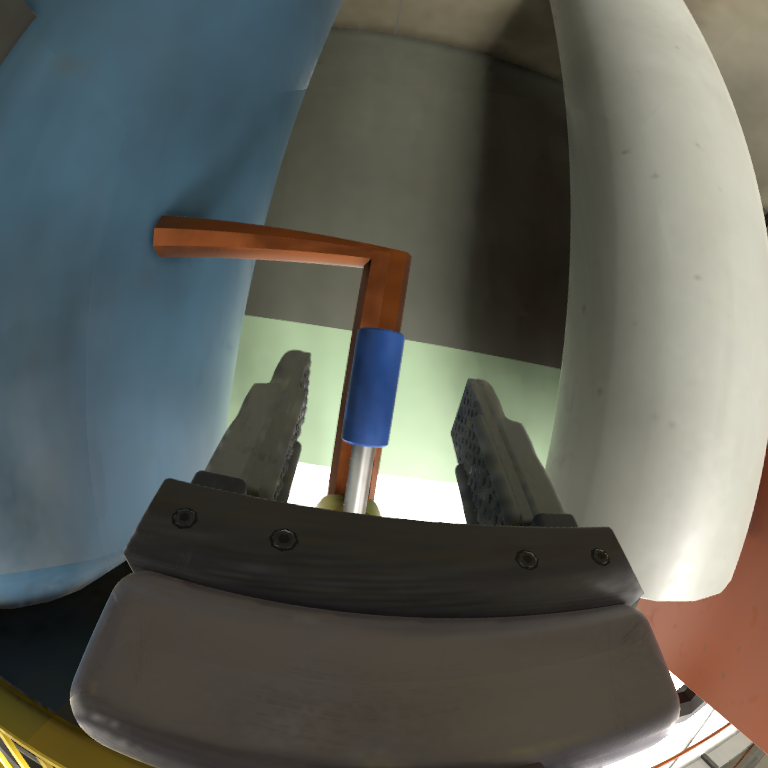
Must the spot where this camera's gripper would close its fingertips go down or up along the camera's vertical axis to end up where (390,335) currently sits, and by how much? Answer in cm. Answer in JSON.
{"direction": "up", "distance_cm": 2.4}

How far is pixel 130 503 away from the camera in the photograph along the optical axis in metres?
0.196

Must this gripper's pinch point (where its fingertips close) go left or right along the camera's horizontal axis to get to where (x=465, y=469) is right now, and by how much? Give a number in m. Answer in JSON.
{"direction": "right", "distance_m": 0.029}

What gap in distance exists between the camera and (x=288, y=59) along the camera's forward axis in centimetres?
26.1

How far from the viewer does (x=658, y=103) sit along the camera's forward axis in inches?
11.71

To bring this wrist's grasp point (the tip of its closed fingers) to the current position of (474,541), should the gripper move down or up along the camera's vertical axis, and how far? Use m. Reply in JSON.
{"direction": "down", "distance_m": 0.024}

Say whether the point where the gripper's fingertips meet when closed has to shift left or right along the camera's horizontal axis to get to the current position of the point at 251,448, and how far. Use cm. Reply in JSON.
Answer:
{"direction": "left", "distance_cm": 3.3}

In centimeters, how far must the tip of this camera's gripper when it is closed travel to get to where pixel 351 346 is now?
5.9

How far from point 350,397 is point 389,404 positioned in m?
0.016

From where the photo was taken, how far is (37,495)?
134 mm

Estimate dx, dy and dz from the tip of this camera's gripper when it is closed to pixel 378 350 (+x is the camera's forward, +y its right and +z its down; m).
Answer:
(-0.006, -0.003, -0.018)

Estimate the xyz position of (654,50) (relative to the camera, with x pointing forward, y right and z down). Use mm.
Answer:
(286, 383, -472)

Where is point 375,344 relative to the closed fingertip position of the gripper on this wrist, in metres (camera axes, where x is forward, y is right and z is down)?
(-0.005, -0.004, -0.020)

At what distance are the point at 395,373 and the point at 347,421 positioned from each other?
0.027m

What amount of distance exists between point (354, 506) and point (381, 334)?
7.2 cm

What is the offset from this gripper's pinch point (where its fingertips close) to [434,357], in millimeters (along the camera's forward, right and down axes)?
(646, 107, -61)

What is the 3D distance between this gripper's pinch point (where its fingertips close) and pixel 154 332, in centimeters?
15.5

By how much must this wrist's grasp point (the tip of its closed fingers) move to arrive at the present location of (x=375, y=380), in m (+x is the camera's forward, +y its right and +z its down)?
(-0.006, -0.004, -0.006)

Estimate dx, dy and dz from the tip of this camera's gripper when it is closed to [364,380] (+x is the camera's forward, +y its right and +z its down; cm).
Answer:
(-0.5, -0.8, -0.6)

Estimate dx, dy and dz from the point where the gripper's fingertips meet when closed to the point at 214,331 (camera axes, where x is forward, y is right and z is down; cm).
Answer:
(12.2, -13.3, -4.6)
